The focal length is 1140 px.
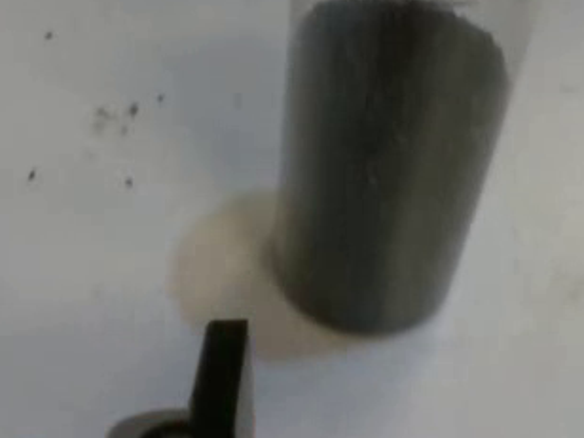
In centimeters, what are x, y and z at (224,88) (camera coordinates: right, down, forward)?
(-2.7, -5.2, 45.0)

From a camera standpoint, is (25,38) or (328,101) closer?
(328,101)

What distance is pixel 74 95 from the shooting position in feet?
1.47

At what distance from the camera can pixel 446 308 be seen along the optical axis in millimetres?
398

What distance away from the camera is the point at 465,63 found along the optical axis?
0.917 feet

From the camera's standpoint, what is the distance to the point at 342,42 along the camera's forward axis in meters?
0.28

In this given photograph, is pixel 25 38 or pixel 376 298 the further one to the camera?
pixel 25 38

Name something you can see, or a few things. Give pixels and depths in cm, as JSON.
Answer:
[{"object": "jar", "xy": [410, 61], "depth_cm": 27.7}]

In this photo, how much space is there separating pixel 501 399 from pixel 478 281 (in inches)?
1.75

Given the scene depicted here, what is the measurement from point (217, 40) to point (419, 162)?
0.18 m

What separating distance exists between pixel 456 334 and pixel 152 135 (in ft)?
0.45

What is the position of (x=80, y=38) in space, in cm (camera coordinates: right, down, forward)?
(-8.6, -7.3, 46.3)

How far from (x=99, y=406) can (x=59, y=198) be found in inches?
3.34

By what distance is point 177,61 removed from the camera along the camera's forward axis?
45.8 cm

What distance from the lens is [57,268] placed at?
403 mm

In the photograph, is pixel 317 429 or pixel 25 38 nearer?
pixel 317 429

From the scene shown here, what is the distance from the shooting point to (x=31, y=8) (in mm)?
471

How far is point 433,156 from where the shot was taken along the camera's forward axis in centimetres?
30.8
